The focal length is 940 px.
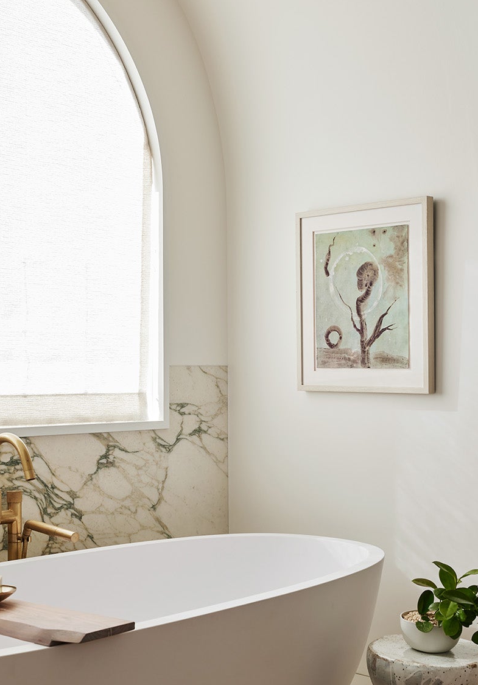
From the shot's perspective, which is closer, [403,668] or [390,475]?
[403,668]

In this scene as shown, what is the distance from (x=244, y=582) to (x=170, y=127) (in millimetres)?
1646

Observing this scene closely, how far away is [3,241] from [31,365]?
397 millimetres

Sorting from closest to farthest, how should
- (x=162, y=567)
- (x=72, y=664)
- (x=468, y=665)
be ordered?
1. (x=72, y=664)
2. (x=468, y=665)
3. (x=162, y=567)

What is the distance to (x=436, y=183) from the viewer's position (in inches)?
118

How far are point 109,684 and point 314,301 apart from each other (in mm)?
1802

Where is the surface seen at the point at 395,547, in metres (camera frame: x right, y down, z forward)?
(0.52, 0.68, 3.08)

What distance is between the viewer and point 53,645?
1.73m

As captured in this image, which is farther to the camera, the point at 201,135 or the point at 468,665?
the point at 201,135

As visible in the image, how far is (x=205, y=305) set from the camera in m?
3.59

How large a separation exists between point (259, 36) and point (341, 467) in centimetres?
154

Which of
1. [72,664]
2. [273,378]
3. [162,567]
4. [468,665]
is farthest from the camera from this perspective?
[273,378]

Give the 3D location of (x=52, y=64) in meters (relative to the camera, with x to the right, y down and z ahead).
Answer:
(-0.60, -0.90, 3.18)

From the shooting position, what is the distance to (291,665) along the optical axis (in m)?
2.19

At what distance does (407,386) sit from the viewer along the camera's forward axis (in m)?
3.03

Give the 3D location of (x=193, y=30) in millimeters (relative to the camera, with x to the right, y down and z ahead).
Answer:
(-165, -1142, 3578)

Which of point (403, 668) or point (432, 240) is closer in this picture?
point (403, 668)

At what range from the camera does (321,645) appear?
89.2 inches

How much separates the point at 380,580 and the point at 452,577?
2.54ft

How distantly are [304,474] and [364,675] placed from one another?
2.40 feet

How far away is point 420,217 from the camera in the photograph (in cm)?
301

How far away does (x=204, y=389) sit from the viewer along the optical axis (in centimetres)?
357

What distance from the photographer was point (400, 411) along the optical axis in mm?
3085
